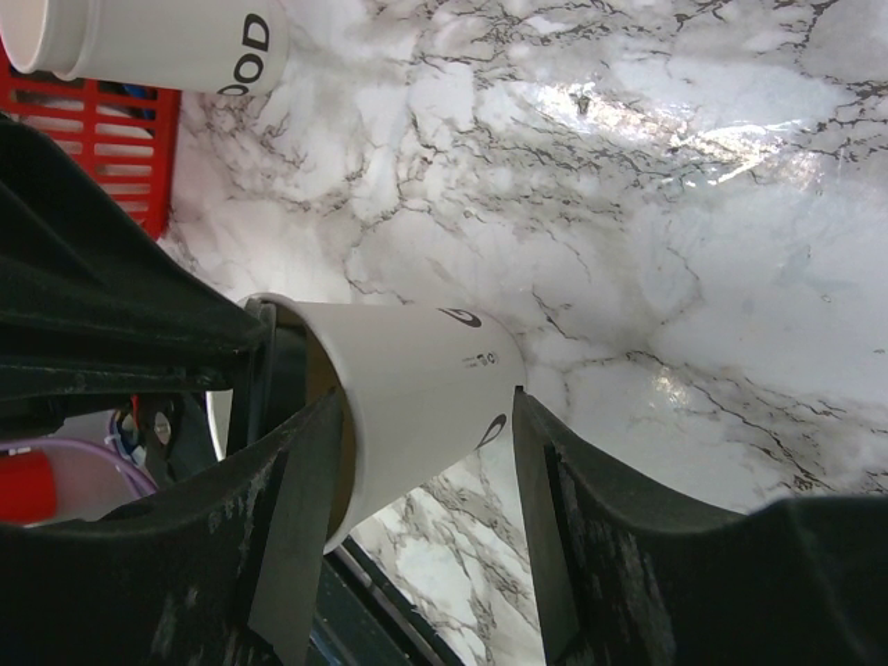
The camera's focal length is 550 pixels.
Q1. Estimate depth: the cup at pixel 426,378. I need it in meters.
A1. Relative to the camera, the cup at pixel 426,378 sits at a depth of 0.173 meters.

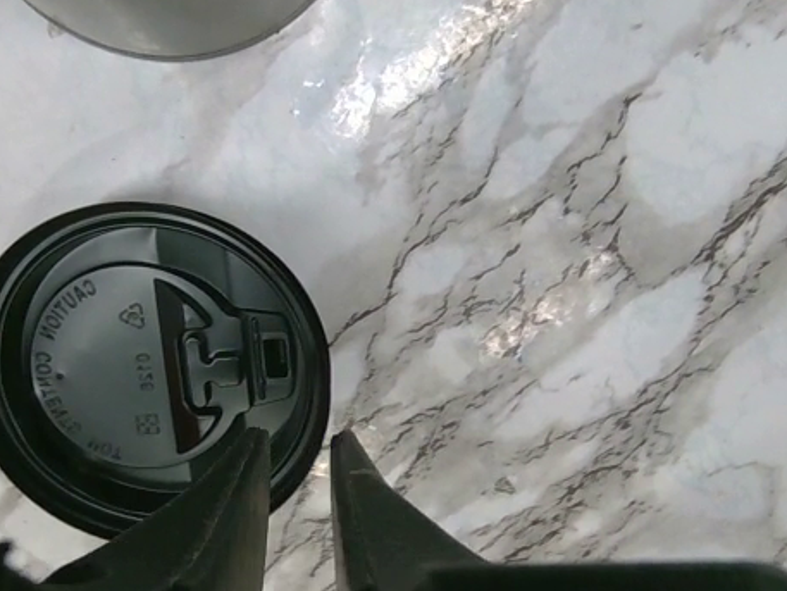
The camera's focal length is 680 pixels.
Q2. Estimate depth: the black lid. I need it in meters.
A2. Relative to the camera, the black lid sits at a depth of 0.176 meters.

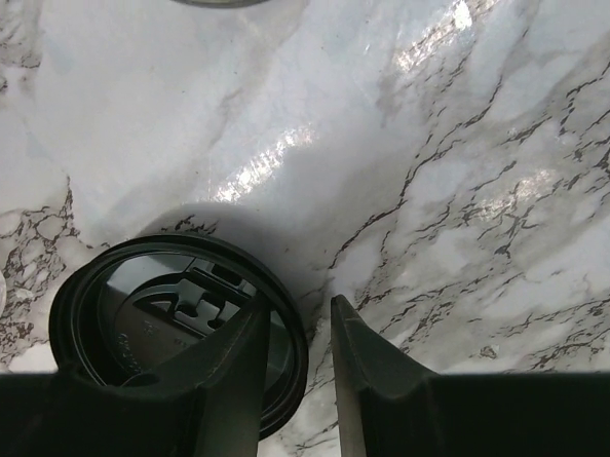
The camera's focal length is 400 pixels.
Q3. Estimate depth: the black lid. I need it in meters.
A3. Relative to the camera, the black lid sits at a depth of 0.154 meters.

